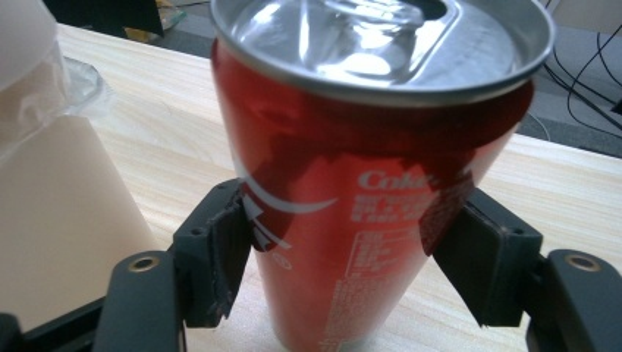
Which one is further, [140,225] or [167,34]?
[167,34]

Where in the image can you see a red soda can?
(352,182)

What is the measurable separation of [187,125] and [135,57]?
123mm

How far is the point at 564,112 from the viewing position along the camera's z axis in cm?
129.8

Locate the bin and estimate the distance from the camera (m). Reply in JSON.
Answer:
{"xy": [57, 220], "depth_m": 0.080}

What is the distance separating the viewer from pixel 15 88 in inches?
2.41

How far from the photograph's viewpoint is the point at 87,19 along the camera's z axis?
1256mm

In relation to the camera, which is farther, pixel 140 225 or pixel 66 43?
pixel 66 43

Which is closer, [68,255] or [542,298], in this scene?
[542,298]

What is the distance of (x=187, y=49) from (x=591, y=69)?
1.913 meters

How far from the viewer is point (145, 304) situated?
5.3cm

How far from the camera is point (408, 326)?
0.158 metres

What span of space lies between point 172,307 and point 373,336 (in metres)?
0.128

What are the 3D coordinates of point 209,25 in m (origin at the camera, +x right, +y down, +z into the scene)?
(-0.522, -0.773, 1.632)

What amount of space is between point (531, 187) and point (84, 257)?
0.254 m

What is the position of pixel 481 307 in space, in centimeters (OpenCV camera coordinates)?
(4.0, 3.1, 7.5)

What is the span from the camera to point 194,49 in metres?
1.483

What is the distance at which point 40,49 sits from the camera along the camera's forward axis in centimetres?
6.4

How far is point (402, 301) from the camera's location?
166 mm
